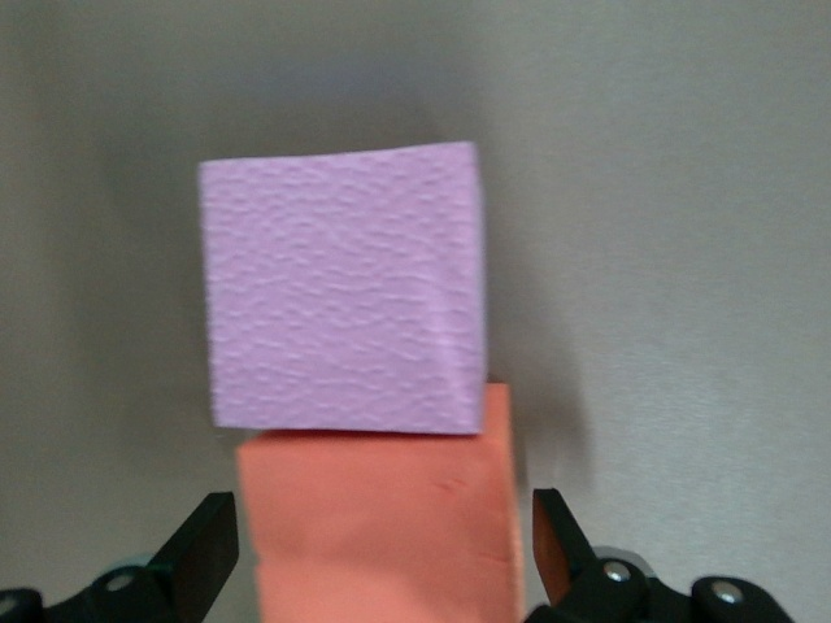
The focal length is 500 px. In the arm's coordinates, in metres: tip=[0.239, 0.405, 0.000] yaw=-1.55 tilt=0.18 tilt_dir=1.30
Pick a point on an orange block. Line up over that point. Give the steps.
Orange block: at (378, 532)
Where the gripper would land: (385, 496)
Gap right in the picture ~ 0.010 m
Gap up in the picture ~ 0.012 m, after correcting for the viewing angle (in raw pixels, the point is below the landing spot)
Picture right, in the arm's axes = (cos(yaw), sin(yaw)) = (cos(-1.55), sin(-1.55)) = (0.021, -1.000)
Picture up, in the arm's axes = (-sin(yaw), cos(yaw)) = (1.000, 0.021)
Move = gap right * picture right + gap up * picture up = 0.010 * (0.021, -1.000) + 0.012 * (1.000, 0.021) = (0.012, -0.010) m
New position = tip + move = (0.239, 0.405) + (0.012, -0.010) = (0.251, 0.395) m
Length of the move = sqrt(0.012**2 + (-0.010)**2) = 0.016 m
Already lined up (within 0.02 m)? 0.016 < 0.02, so yes
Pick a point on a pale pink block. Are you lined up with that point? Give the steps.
Pale pink block: at (340, 287)
Where the gripper would land: (385, 496)
Gap right in the picture ~ 0.004 m
Gap up in the picture ~ 0.069 m
Picture right, in the arm's axes = (cos(yaw), sin(yaw)) = (cos(-1.55), sin(-1.55)) = (0.021, -1.000)
Picture up, in the arm's axes = (-sin(yaw), cos(yaw)) = (1.000, 0.021)
Move = gap right * picture right + gap up * picture up = 0.004 * (0.021, -1.000) + 0.069 * (1.000, 0.021) = (0.069, -0.003) m
New position = tip + move = (0.239, 0.405) + (0.069, -0.003) = (0.308, 0.402) m
Length of the move = sqrt(0.069**2 + (-0.003)**2) = 0.069 m
Lined up (within 0.02 m)? 0.069 >= 0.02, so no
